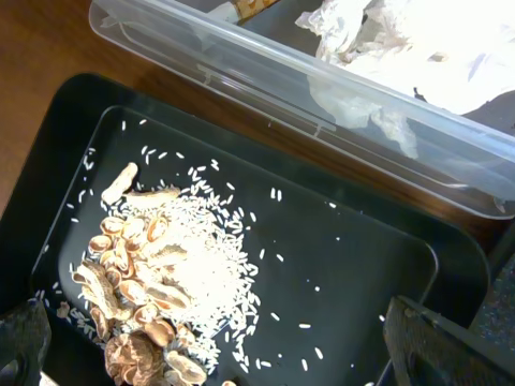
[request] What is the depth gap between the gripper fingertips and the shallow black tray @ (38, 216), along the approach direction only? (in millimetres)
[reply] 158 millimetres.
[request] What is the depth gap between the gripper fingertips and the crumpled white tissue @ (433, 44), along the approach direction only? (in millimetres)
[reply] 124 millimetres.
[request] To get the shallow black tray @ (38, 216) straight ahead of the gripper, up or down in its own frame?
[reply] Down.
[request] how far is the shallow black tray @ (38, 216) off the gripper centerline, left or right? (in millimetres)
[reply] 138 millimetres left.
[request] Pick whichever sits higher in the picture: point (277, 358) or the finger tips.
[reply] The finger tips.
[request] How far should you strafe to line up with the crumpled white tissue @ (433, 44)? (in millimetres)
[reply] 111 millimetres right.
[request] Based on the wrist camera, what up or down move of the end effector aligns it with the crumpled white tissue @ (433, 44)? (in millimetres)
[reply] 63 millimetres up.
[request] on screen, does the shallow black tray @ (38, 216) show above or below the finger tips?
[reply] Above.
